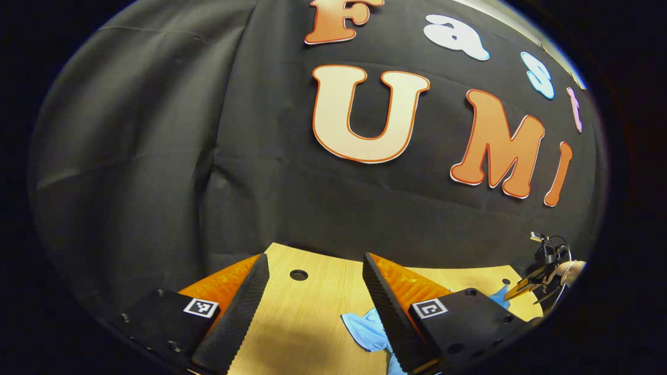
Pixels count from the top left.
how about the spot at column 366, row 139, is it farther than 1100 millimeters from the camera no
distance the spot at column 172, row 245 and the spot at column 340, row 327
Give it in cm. About 54.5 centimeters, straight-line.
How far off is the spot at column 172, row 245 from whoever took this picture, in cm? Its depth is about 41.5 centimeters.
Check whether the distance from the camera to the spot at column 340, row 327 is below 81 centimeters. yes
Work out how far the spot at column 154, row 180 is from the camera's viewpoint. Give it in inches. Somewhere near 13.7 inches.
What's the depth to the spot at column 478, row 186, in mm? Estimated at 487 millimeters.
